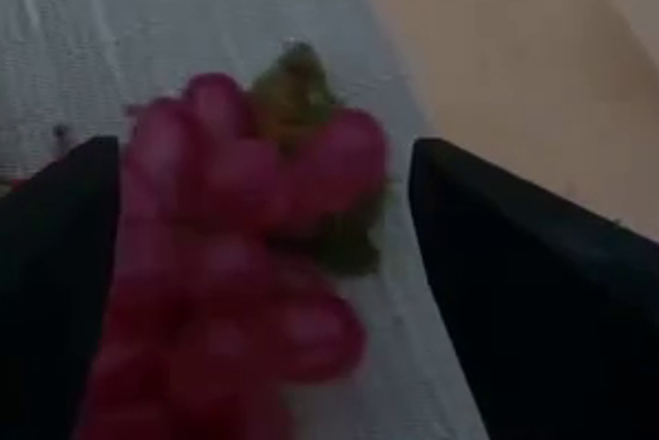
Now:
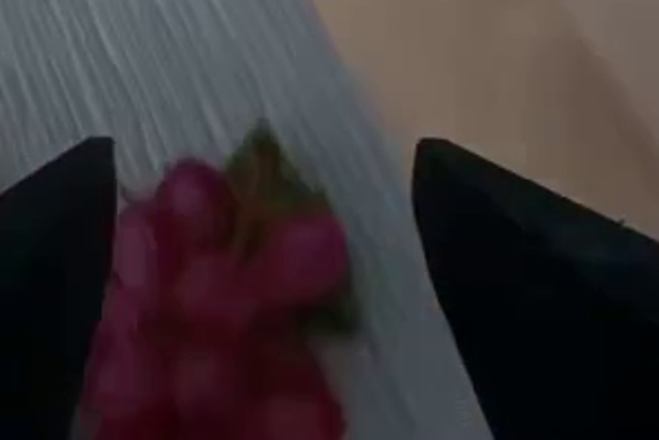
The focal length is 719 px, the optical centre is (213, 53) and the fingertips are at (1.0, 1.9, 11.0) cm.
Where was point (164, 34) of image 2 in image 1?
out of view
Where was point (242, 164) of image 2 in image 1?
[268, 84]
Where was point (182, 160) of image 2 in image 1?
[208, 73]
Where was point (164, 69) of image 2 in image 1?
out of view
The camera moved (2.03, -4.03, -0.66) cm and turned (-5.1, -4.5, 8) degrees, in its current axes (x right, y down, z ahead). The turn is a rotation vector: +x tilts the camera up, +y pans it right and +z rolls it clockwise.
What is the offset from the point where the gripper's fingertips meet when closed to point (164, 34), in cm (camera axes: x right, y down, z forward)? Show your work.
Match in image 1: out of view, so can't triangulate
Depth by eye ≈ 22.5 cm
Right of the camera = (x - centre x) · depth / focal length = (164 - 213) · 22.5 / 719 = -1.5 cm
Down from the camera = (y - centre y) · depth / focal length = (34 - 53) · 22.5 / 719 = -0.6 cm
Offset = (right, down, depth) - fingertips = (-1.5, -0.6, 22.5) - (1.0, 1.9, 11.0) = (-2.5, -2.5, 11.5) cm
Is that point where the fingertips would close? no
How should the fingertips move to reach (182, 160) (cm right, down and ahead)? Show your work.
Match in image 1: (208, 73)
Lens distortion: small
Corrected for the turn = (208, 73) rotated by (5.1, 4.5, -8) degrees = (263, 6)
Shift in y = 6 - 160 = -154 px
Pixels from centre = 6 - 53 = -47 px
Depth = (focal length · move down - pixels from centre · move ahead) / shift = (719 · (-4.03) - (-47) · (-0.66)) / (-154) = (-2897.57 - 31.02) / (-154) = -2928.59 / (-154) = 19.0 cm
Right of the camera = (x - centre x) · depth / focal length = (182 - 213) · 19.0 / 719 = -0.8 cm
Down from the camera = (y - centre y) · depth / focal length = (160 - 53) · 19.0 / 719 = 2.8 cm
Offset = (right, down, depth) - fingertips = (-0.8, 2.8, 19.0) - (1.0, 1.9, 11.0) = (-1.8, 0.9, 8.0) cm
Is that point where the fingertips would close? no
